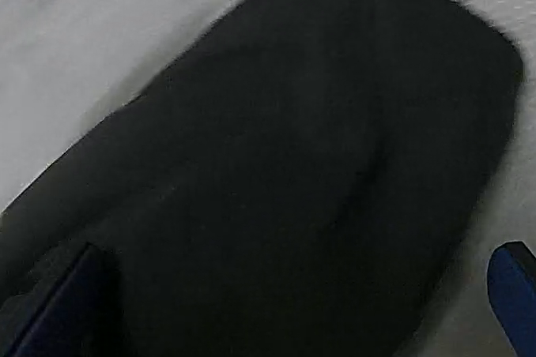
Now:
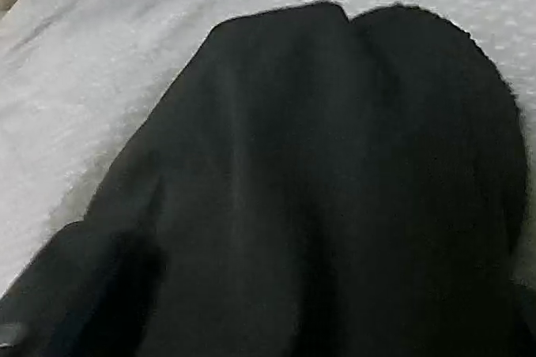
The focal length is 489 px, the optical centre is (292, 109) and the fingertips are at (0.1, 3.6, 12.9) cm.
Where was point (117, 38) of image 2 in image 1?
out of view
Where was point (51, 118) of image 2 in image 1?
[79, 46]
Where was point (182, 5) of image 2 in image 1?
out of view
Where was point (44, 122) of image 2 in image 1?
[72, 49]
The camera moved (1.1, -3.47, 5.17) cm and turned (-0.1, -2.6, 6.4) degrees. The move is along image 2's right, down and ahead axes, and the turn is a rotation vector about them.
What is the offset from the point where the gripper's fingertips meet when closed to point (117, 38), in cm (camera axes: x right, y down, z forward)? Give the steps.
Same point in image 1: out of view, so can't triangulate
Depth by eye ≈ 31.3 cm
Right of the camera ≈ -11.9 cm
Down from the camera ≈ -4.8 cm
Offset = (right, down, depth) − fingertips = (-11.9, -4.8, 31.3) − (0.1, 3.6, 12.9) = (-12.0, -8.4, 18.4) cm
Between the fingers? no
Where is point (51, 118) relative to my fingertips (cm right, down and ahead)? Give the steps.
Same point in image 1: (79, 46)
Lens distortion: large, but it has little effect on this depth
With the camera's turn undone = (79, 46) rotated by (0.1, 2.6, -6.4) degrees = (99, 69)
Shift in y = 69 − 118 = -49 px
Pixels from centre = 69 − 109 = -40 px
Depth = (focal length × move down − pixels from centre × move ahead) ÷ shift = (489 × (-3.47) − (-40) × 5.17) ÷ (-49) = (-1696.83 − (-206.8)) ÷ (-49) = -1490.03 ÷ (-49) = 30.4 cm
Right of the camera ≈ -16.4 cm
Down from the camera ≈ 0.6 cm
Offset = (right, down, depth) − fingertips = (-16.4, 0.6, 30.4) − (0.1, 3.6, 12.9) = (-16.5, -3.0, 17.5) cm
Between the fingers? no
